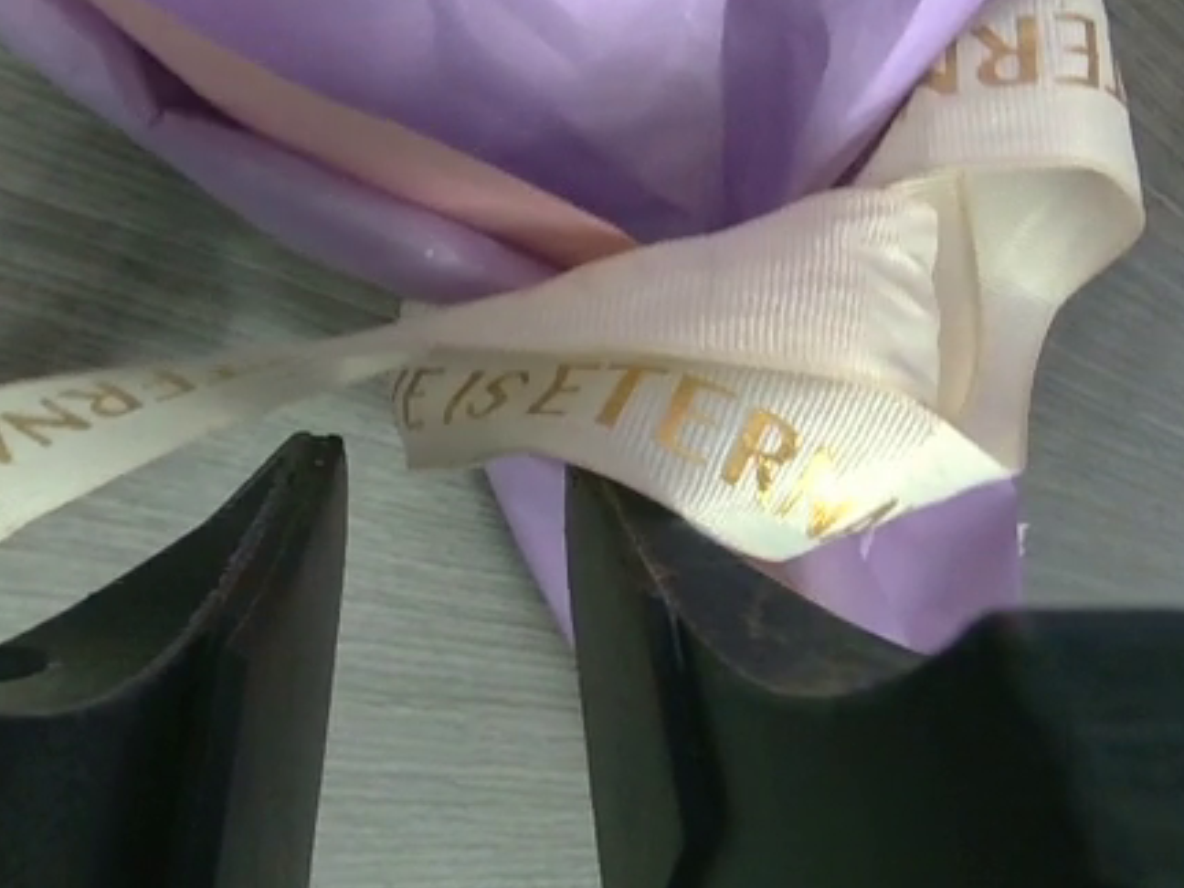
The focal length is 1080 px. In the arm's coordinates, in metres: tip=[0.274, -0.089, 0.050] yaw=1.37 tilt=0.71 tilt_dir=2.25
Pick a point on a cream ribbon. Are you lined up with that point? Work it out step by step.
Cream ribbon: pixel (807, 374)
Going straight down, the gripper lands at: (348, 374)
Gap right in the image ~ 0.020 m
Gap up in the image ~ 0.026 m
Image right, in the arm's axes = (cos(yaw), sin(yaw)) = (cos(1.37), sin(1.37)) = (0.199, 0.980)
Image up, in the arm's axes = (-sin(yaw), cos(yaw)) = (-0.980, 0.199)
Move = gap right * image right + gap up * image up = 0.020 * (0.199, 0.980) + 0.026 * (-0.980, 0.199) = (-0.021, 0.025) m
Target = tip + move = (0.274, -0.089) + (-0.021, 0.025) = (0.253, -0.064) m
Length of the move = sqrt((-0.021)**2 + 0.025**2) = 0.033 m
Lined up (within 0.02 m)? 0.033 >= 0.02, so no
